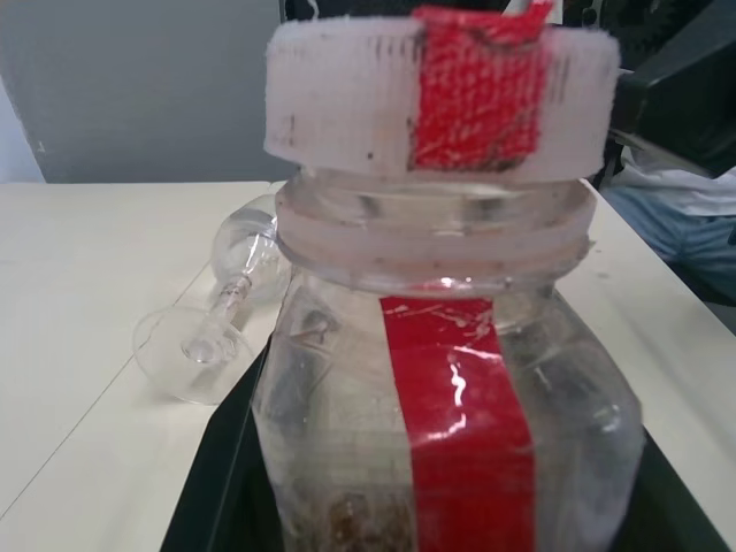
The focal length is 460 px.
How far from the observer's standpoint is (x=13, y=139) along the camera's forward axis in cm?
69.1

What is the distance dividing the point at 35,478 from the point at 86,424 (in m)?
0.037

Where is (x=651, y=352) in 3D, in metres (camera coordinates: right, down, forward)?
(0.195, 0.053, 0.311)

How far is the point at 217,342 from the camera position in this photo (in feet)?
0.946

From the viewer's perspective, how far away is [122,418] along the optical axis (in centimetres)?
27.6

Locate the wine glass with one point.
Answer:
[224, 308]

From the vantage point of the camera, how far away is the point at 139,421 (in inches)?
10.73

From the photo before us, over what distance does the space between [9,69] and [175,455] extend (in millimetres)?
712

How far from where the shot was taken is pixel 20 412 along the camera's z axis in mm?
283

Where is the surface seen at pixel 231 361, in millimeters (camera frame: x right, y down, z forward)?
(-88, 54, 285)

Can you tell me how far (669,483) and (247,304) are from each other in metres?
0.317

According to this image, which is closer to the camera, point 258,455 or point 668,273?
point 258,455

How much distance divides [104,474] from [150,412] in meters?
0.044

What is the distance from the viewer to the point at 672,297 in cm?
36.5

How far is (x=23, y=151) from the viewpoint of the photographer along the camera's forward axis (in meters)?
0.708

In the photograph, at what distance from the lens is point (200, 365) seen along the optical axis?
0.939 ft

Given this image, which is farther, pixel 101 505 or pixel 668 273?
pixel 668 273

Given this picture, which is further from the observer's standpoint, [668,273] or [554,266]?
[668,273]
